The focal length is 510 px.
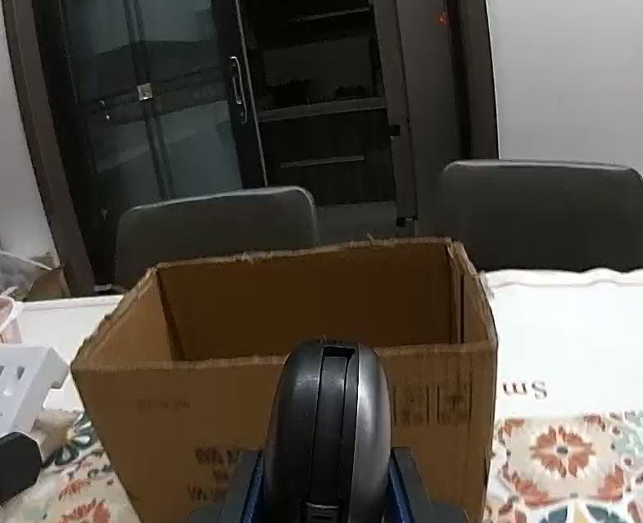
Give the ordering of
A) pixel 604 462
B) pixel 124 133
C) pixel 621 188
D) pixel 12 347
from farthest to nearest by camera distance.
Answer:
pixel 124 133, pixel 621 188, pixel 604 462, pixel 12 347

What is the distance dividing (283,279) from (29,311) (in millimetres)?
630

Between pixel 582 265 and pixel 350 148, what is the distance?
2731 millimetres

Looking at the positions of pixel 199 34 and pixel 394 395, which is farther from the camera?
pixel 199 34

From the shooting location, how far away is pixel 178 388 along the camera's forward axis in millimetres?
241

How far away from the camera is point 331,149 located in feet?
11.078

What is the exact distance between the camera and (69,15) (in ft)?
4.925

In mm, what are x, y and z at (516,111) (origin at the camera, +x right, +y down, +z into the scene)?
(537, -434, 1300)

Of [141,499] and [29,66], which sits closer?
[141,499]

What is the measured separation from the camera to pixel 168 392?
242 millimetres

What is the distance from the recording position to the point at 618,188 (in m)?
0.730

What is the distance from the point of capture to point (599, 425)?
1.153 ft

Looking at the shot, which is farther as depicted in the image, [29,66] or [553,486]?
[29,66]

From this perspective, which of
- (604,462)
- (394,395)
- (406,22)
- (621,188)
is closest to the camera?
(394,395)

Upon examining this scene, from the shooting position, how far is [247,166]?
161.0 centimetres

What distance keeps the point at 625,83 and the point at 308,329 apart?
133.3cm

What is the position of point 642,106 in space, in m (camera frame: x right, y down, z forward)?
(0.924, -0.486, 1.214)

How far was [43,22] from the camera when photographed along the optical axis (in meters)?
1.502

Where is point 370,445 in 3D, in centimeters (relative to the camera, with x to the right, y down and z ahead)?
(0.9, 3.3, 8.7)

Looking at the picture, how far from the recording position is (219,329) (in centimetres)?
39.2

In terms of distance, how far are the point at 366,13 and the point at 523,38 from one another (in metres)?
2.200

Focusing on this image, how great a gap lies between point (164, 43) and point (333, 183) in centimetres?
204.1

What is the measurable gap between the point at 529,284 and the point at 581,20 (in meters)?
1.017
